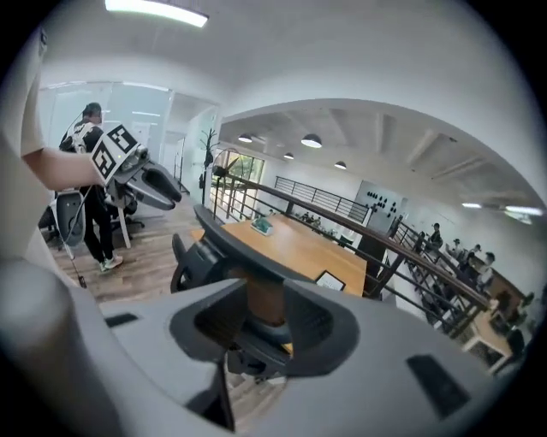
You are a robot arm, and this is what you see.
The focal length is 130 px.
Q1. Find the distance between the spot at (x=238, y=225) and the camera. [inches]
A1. 40.6 in

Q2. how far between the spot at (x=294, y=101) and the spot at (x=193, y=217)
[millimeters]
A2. 2715 mm

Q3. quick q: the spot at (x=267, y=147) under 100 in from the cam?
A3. no

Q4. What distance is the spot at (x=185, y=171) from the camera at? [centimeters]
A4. 330.4 cm

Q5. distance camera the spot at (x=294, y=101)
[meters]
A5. 1.257 m

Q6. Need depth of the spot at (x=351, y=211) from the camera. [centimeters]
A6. 593.1 cm

